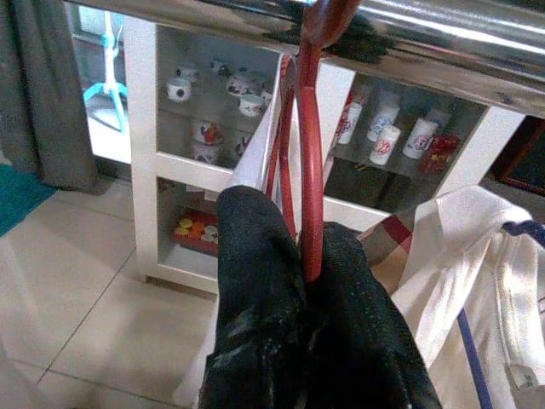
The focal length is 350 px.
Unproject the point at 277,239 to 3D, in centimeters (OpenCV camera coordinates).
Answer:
(0.1, 0.9, 7.4)

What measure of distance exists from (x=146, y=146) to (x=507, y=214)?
28.27 inches

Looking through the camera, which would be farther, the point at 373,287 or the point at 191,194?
the point at 191,194

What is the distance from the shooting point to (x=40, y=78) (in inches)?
40.92

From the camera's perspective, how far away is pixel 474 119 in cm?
65.8

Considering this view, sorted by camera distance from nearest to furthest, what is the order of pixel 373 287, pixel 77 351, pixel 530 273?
1. pixel 373 287
2. pixel 530 273
3. pixel 77 351

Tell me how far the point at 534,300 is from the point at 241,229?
21.9 cm

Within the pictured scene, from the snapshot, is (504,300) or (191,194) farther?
(191,194)

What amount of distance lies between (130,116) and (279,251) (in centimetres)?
74.0

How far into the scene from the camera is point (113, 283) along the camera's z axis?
1.041m

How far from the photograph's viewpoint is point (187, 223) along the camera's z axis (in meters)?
1.008

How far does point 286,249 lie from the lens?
72mm

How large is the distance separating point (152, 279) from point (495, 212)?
40.61 inches

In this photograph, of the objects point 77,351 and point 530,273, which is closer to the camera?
point 530,273

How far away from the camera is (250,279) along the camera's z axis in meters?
0.064

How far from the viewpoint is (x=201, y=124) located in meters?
0.817

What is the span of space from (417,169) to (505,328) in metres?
0.630

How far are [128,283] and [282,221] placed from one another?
43.06 inches

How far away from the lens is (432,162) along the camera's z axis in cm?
75.8

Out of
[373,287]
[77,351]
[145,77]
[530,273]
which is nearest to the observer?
[373,287]

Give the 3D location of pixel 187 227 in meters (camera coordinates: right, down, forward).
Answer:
(-0.245, 0.088, 1.005)

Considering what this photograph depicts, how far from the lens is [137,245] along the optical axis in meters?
0.953

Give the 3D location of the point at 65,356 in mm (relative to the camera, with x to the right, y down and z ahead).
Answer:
(-520, 403, 862)
